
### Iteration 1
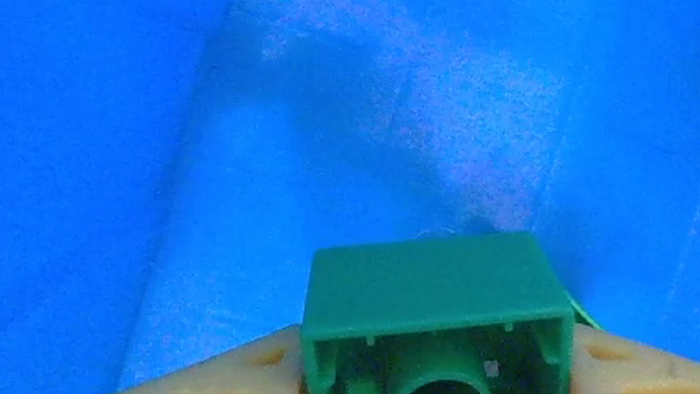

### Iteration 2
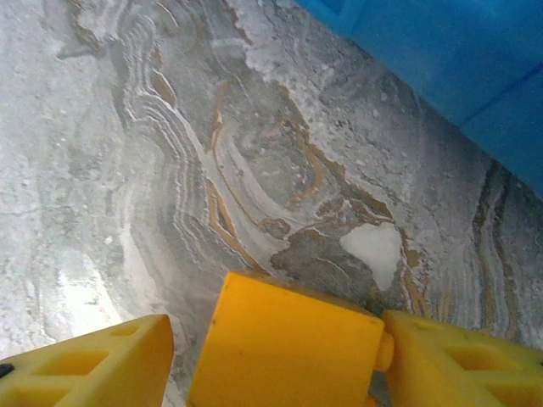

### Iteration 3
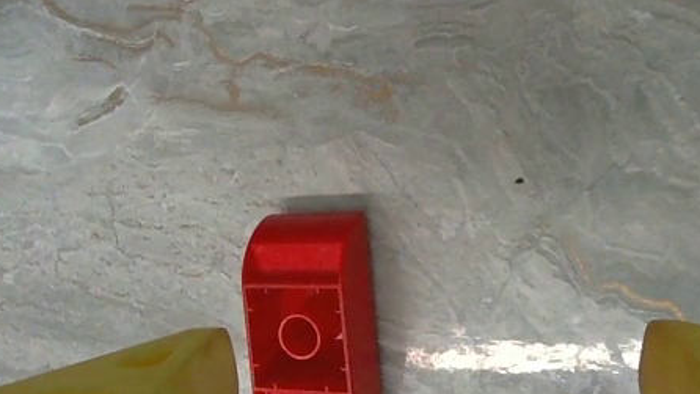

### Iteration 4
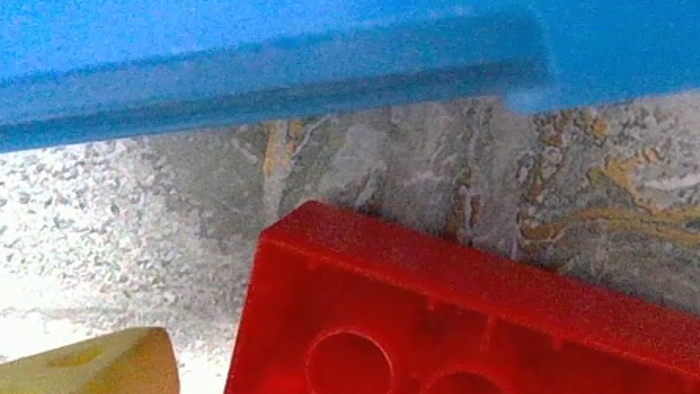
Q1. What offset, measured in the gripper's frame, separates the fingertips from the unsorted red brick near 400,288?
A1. Left by 0.5 cm, then up by 1.7 cm, then back by 0.5 cm.

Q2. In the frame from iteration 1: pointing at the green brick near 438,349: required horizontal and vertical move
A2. Left by 0.0 cm, then up by 1.4 cm.

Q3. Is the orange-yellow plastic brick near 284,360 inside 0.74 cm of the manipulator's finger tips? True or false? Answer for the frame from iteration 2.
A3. False.

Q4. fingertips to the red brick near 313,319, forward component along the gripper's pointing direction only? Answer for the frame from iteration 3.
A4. 6.2 cm.

